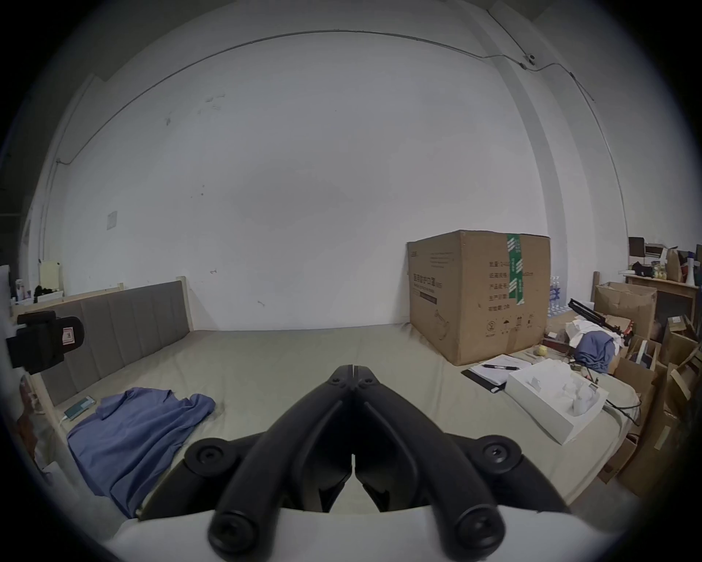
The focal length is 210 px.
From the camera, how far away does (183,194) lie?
3.613 ft

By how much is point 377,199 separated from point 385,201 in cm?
5.2

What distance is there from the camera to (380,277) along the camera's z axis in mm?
1246

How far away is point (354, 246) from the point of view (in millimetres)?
1220

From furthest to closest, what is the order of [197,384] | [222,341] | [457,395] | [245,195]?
[245,195], [222,341], [197,384], [457,395]

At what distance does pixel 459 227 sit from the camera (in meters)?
1.225

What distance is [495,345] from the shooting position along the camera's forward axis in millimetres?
670

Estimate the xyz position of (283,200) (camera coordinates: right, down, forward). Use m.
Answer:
(-0.411, -0.494, 1.167)

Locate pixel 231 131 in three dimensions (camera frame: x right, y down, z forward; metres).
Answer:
(-0.859, -1.076, 1.082)

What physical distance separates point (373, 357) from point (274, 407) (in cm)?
44.4

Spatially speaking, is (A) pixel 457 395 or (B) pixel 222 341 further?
(B) pixel 222 341

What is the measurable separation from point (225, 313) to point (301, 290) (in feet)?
1.805

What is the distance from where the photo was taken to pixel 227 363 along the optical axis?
2.450 ft

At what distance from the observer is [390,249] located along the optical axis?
1233 mm

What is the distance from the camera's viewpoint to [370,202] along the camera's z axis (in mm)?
1197

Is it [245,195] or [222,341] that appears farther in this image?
[245,195]

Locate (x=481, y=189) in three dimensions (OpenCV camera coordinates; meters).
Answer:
(0.927, -0.654, 1.198)

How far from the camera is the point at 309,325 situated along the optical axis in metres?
1.248

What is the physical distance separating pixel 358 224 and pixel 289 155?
2.096 ft

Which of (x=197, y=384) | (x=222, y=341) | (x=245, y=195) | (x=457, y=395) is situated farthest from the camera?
(x=245, y=195)

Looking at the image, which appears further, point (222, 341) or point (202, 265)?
point (202, 265)

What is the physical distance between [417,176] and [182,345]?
174.2cm

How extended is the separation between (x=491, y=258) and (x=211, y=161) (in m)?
1.742
